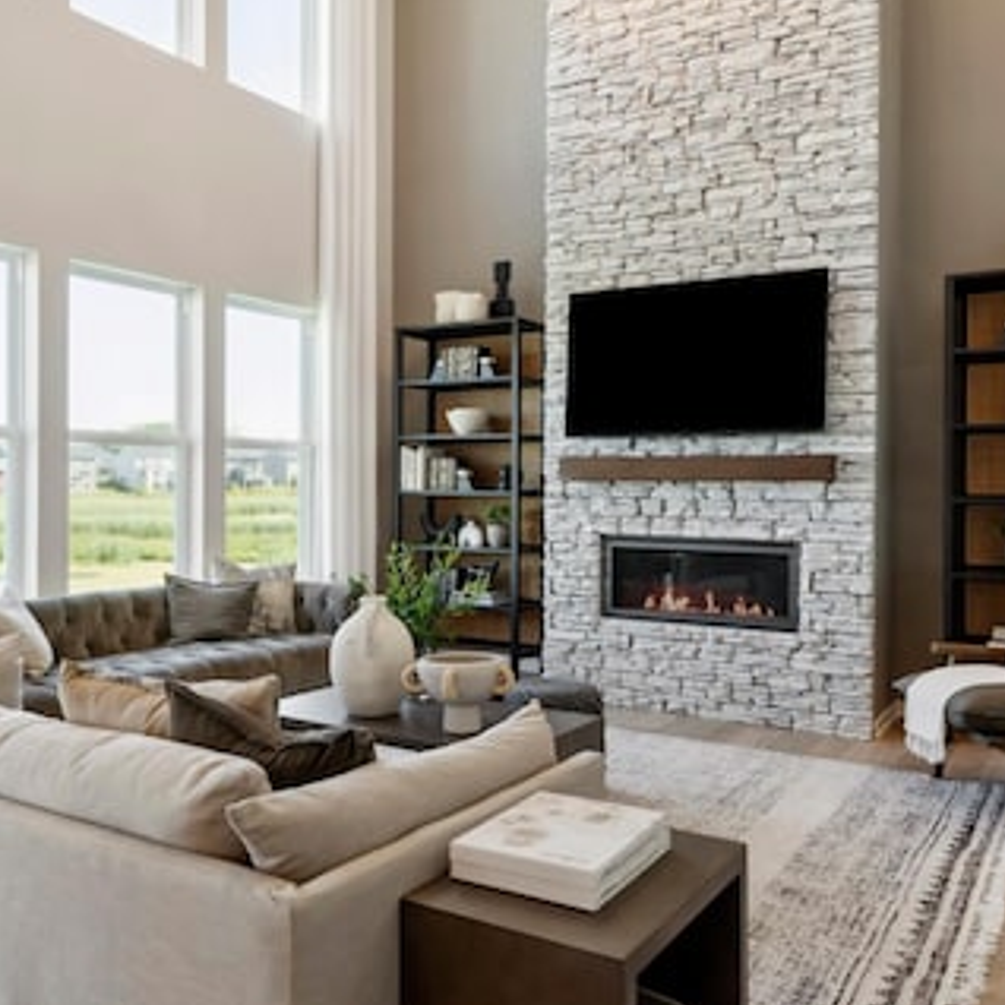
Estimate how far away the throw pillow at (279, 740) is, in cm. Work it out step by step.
Opposite edges: (168, 706), (375, 760)
Real size ≈ 40.4 cm
Size in pixels = √((375 − 168)² + (760 − 706)²) = 214 px
Focal length ≈ 1040 px
Distance = focal length × real size ÷ size in pixels = 1040 × 40.4 ÷ 214 = 196.3 cm
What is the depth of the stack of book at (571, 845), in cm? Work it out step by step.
Opposite edges: (456, 837), (651, 867)
Real size ≈ 32.0 cm
Size in pixels = √((651 − 456)² + (867 − 837)²) = 197 px
Distance = focal length × real size ÷ size in pixels = 1040 × 32.0 ÷ 197 = 168.9 cm
